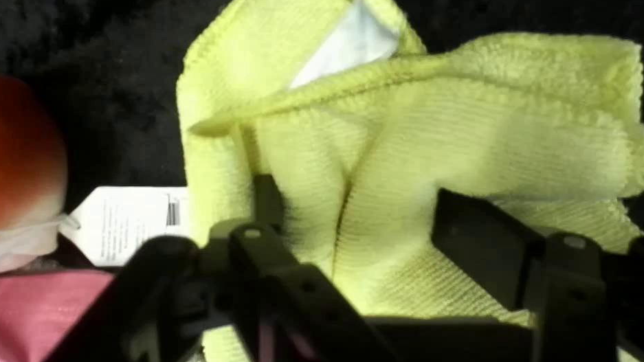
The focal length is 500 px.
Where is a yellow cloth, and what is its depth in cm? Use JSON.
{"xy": [500, 120], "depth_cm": 13.0}
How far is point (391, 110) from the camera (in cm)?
14.5
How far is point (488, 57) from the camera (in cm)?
13.5
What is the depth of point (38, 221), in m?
0.176
